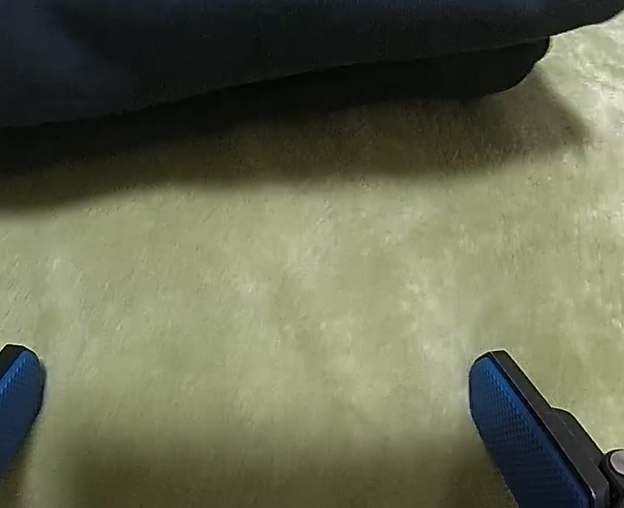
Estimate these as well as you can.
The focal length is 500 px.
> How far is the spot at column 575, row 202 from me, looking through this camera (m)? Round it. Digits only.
0.13
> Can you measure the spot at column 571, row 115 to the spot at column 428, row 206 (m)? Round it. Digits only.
0.07
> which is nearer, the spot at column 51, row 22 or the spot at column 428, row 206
spot at column 51, row 22
